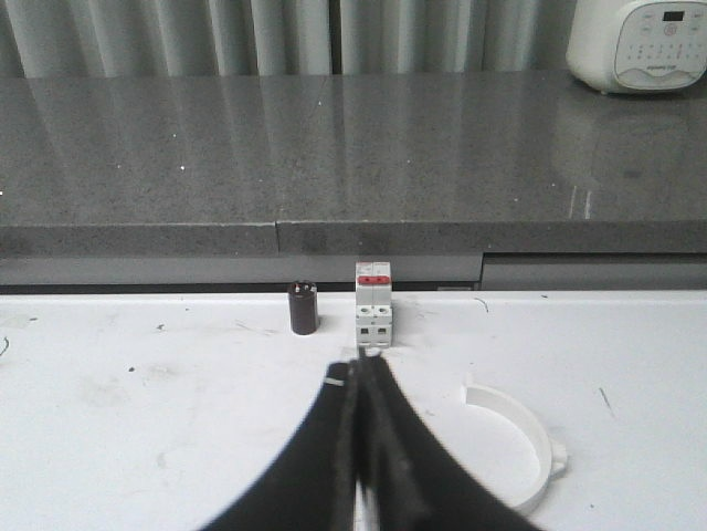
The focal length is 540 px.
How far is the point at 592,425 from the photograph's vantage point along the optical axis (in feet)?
1.510

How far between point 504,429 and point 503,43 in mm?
932

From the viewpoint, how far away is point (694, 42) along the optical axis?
81.7 centimetres

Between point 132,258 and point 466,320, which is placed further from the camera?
point 132,258

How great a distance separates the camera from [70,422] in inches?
18.87

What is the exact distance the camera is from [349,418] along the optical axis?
0.288 feet

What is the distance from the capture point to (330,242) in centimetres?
59.2

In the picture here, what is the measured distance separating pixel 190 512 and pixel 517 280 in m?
0.408

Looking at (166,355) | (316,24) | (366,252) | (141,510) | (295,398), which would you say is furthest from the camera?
(316,24)

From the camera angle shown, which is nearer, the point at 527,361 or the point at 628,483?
the point at 628,483

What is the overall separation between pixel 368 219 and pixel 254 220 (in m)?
0.122

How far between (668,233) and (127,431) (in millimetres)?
553

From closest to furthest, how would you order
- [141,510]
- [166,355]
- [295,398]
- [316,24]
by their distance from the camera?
1. [141,510]
2. [295,398]
3. [166,355]
4. [316,24]

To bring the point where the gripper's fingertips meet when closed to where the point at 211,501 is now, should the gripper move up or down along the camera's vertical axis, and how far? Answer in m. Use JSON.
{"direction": "down", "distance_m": 0.155}

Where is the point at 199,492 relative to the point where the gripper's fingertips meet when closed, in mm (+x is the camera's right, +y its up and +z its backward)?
(-118, -151, -301)

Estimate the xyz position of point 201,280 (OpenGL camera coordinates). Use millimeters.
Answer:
(-173, -32, -634)

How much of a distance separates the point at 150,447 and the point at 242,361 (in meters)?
0.116

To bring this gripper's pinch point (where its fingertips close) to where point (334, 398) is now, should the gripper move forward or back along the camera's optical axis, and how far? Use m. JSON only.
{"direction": "back", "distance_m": 0.023}

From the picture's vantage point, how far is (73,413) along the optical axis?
488mm

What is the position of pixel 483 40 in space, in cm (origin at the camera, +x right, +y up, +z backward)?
(28.0, 44.5, -114.9)

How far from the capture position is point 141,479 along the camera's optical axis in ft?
1.408

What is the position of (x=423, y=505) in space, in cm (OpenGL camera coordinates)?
(0.9, -3.0, -6.5)

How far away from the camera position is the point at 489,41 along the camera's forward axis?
115.9cm

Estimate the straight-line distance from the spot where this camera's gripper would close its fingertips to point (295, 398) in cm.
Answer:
39.5

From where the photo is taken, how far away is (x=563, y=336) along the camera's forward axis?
553 millimetres

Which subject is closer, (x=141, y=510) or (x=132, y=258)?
(x=141, y=510)

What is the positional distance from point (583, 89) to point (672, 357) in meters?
0.579
